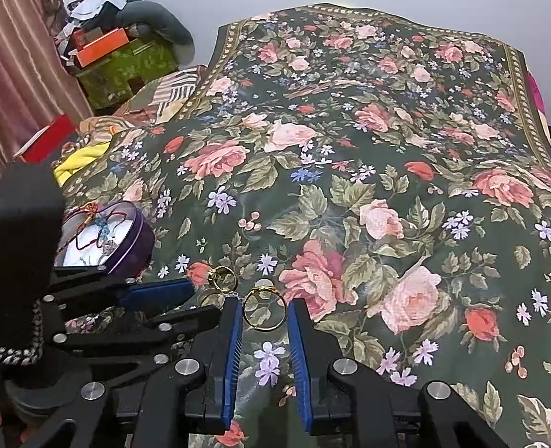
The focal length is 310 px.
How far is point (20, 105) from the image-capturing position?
4.021 ft

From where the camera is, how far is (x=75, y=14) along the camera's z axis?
1.11 meters

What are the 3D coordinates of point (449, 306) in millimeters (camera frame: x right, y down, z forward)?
(88, 40, 132)

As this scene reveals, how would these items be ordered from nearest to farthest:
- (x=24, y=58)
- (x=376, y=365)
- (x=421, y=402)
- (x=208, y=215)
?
(x=421, y=402) < (x=376, y=365) < (x=208, y=215) < (x=24, y=58)

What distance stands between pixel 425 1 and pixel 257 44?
39.50 inches

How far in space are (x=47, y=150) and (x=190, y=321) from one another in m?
1.24

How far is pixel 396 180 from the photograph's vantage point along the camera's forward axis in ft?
0.73

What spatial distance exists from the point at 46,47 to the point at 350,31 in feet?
5.74

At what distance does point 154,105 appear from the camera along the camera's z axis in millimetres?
1009

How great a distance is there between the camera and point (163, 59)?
1.55 m

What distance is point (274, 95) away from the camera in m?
0.56

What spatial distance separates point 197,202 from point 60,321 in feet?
0.51

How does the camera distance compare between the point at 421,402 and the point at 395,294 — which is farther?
the point at 395,294

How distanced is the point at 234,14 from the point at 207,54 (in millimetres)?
336

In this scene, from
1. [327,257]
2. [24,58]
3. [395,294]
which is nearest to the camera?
[395,294]

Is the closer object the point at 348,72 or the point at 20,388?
the point at 20,388

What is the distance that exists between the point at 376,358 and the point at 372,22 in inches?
29.89

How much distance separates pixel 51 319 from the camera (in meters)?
0.13

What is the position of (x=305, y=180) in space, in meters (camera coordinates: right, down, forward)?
(0.024, -0.034, 0.244)

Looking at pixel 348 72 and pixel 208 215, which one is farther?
pixel 348 72

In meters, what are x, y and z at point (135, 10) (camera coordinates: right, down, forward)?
(-0.716, -1.131, 1.202)

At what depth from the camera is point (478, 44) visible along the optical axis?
512 millimetres

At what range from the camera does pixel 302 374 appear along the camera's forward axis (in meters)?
0.08
